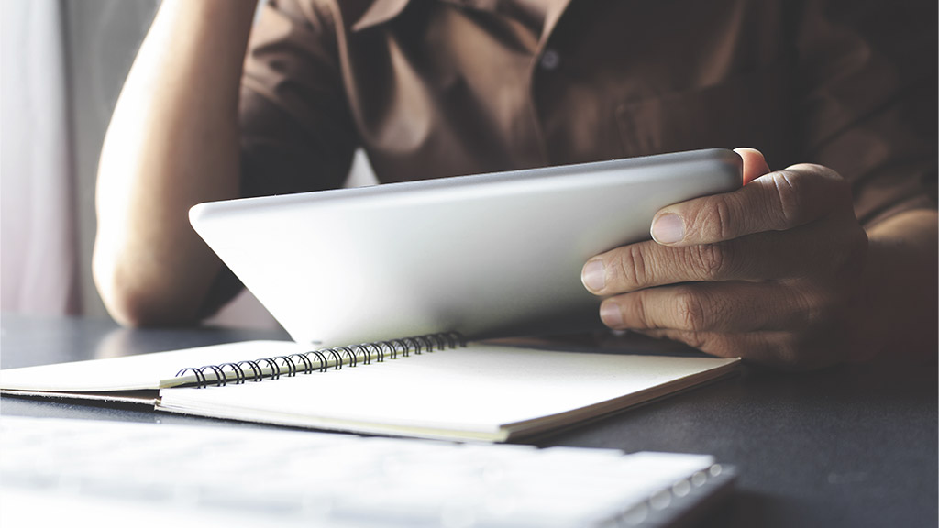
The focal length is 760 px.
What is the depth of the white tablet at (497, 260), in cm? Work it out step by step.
Edge pixels: (192, 229), (741, 170)
Real span ≈ 31.9 cm
Apparent span = √((741 − 192)² + (229 − 170)²) = 552 px
Depth = focal length × real span / apparent span = 760 × 31.9 / 552 = 43.9 cm
